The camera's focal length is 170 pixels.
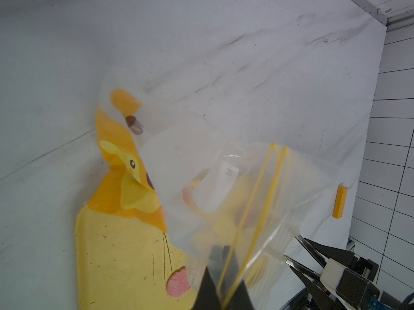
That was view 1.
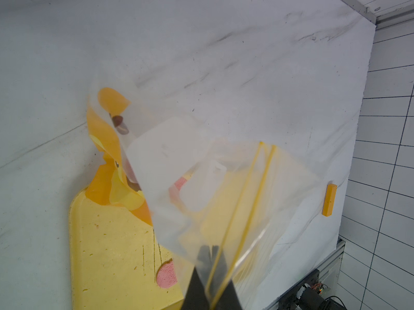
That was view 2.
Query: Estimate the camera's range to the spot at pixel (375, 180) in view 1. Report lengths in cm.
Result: 56.2 centimetres
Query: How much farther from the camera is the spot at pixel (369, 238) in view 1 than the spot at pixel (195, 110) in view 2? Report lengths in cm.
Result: 33.4 centimetres
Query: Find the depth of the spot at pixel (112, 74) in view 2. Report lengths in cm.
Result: 19.3 centimetres
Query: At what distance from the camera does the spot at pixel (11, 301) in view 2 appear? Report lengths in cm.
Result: 18.1 centimetres
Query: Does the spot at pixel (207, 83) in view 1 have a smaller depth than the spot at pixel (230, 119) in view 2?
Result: yes
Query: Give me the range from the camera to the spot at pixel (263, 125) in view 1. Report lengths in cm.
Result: 30.1 centimetres
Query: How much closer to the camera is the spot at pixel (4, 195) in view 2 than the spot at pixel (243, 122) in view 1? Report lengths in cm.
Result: 11.3 centimetres
